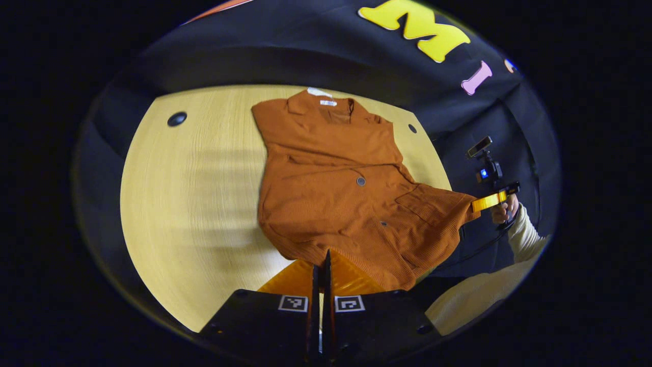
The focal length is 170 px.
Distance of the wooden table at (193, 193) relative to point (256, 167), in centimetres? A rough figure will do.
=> 13
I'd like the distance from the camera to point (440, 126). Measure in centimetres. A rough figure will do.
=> 67
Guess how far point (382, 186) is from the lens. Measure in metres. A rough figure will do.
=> 0.36
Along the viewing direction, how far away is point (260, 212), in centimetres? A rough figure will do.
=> 24
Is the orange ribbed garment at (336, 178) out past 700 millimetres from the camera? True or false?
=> False.
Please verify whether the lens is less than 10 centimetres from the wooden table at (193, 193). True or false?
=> False.
